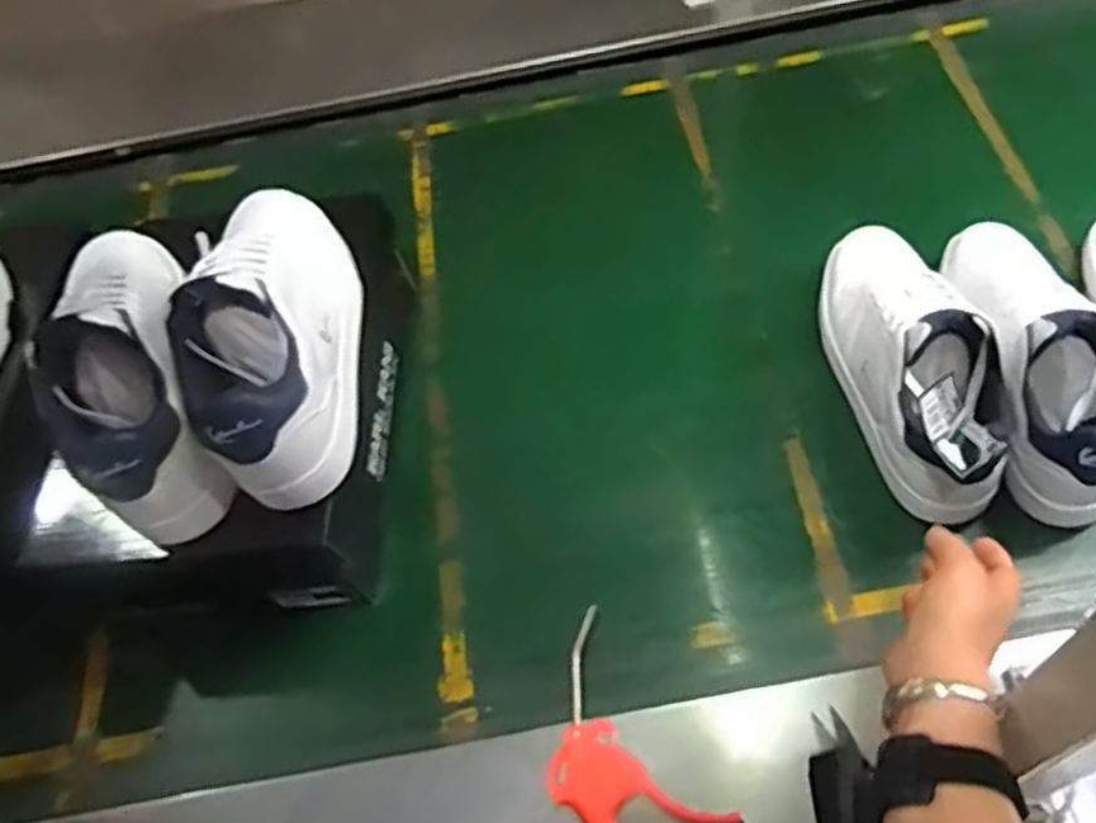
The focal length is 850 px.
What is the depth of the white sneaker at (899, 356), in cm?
70.3
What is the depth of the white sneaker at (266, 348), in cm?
61.5
